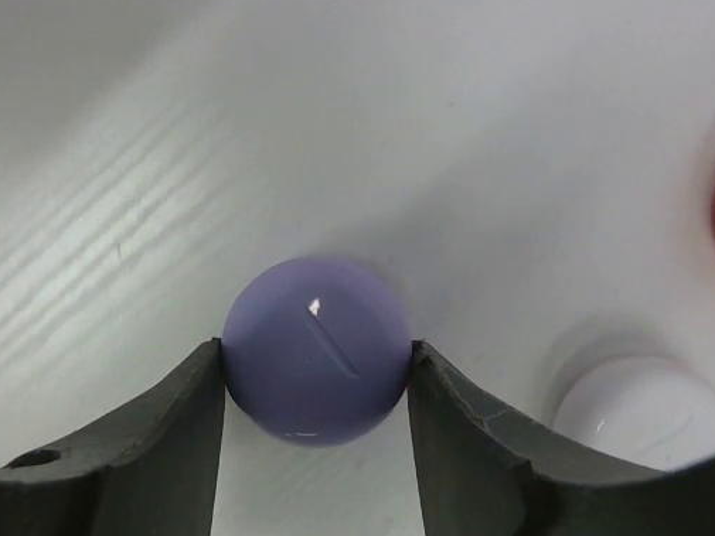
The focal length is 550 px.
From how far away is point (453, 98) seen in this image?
0.511ft

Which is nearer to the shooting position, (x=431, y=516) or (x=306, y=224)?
(x=431, y=516)

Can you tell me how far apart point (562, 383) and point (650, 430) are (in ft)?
0.084

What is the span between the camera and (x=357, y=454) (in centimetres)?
15.7

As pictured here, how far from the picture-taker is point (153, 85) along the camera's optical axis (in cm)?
14.5

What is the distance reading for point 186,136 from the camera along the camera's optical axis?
0.147 metres

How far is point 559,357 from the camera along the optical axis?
164mm

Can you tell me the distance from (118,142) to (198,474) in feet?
0.298

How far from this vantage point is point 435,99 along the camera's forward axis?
155mm

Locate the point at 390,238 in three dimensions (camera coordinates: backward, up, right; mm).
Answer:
(-155, 8, 9)

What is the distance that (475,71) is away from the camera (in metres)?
0.156

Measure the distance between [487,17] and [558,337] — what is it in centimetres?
9.2

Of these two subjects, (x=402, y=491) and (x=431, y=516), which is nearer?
(x=431, y=516)

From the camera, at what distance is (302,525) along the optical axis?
156 mm

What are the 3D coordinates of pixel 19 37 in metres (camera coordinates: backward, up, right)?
(-0.140, 0.060, -0.088)

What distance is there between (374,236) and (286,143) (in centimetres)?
3.5

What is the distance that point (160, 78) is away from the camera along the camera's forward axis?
0.145 metres

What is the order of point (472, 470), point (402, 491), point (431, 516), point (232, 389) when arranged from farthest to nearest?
point (402, 491), point (232, 389), point (431, 516), point (472, 470)

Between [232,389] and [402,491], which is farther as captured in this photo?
[402,491]

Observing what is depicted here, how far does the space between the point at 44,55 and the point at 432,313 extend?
0.125m

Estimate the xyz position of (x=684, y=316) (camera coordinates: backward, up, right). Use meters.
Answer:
(-0.168, -0.014, 0.097)

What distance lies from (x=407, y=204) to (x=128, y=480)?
10.9cm

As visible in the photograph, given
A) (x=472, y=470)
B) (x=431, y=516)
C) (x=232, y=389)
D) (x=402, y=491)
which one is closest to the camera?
(x=472, y=470)
